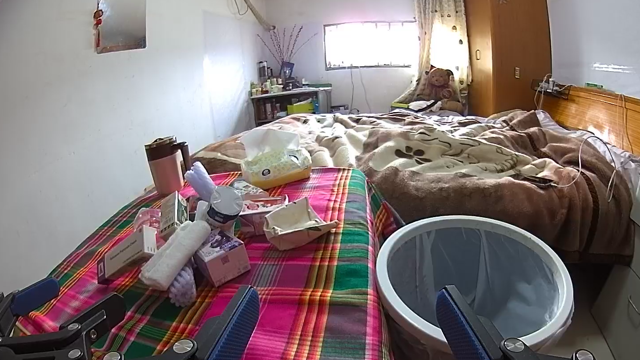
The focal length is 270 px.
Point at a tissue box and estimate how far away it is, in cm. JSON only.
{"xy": [221, 258], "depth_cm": 27.4}
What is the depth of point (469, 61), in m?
2.156
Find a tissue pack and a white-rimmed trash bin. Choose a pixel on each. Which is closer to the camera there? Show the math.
Tissue pack: at (275, 160), depth ≈ 53.2 cm
White-rimmed trash bin: at (508, 274), depth ≈ 35.0 cm
Compare the depths: 35.0 < 53.2
Closer to the camera: white-rimmed trash bin
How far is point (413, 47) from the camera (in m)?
2.335
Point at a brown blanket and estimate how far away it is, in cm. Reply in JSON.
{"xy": [466, 166], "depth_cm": 81.4}
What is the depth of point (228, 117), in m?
2.126
